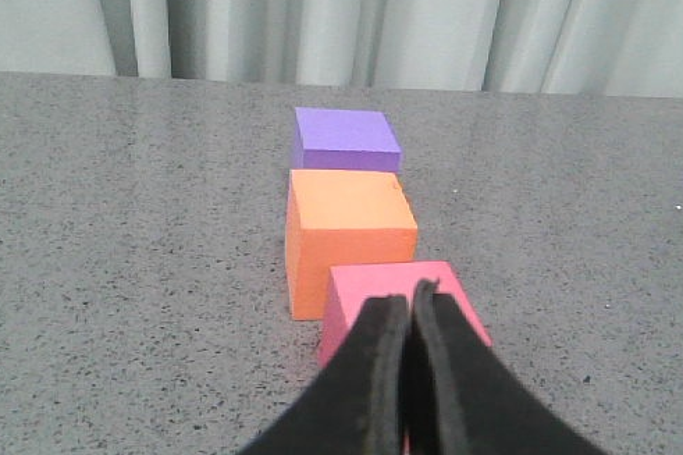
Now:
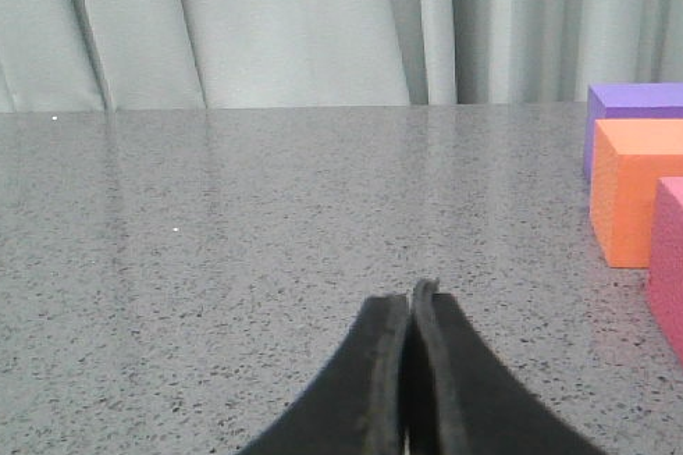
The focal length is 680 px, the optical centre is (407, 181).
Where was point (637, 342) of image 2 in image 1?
hidden
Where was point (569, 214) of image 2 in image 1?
[266, 249]
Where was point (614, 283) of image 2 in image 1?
[293, 340]
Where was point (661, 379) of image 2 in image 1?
out of view
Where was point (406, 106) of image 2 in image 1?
[110, 77]
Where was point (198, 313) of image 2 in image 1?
out of view
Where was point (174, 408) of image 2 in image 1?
out of view
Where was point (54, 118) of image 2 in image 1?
out of view
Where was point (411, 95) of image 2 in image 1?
[117, 62]
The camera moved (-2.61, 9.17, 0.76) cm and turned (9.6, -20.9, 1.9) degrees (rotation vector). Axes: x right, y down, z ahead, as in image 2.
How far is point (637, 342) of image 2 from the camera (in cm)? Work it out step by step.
Match in image 1: hidden, so can't triangulate
Depth by eye ≈ 27.8 cm
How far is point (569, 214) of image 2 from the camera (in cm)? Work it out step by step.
Match in image 1: (266, 249)
Lens distortion: small
Corrected for the turn = (266, 249) rotated by (-9.6, 20.9, -1.9) degrees = (521, 368)
Parallax in y = 368 − 214 = 154 px
Pixels from centre = 368 − 181 = 187 px
Depth = (focal length × move down − pixels from centre × move ahead) / parallax = (680 × 9.17 − 187 × 0.76) / 154 = (6235.6 − 142.12) / 154 = 6093.48 / 154 = 39.6 cm
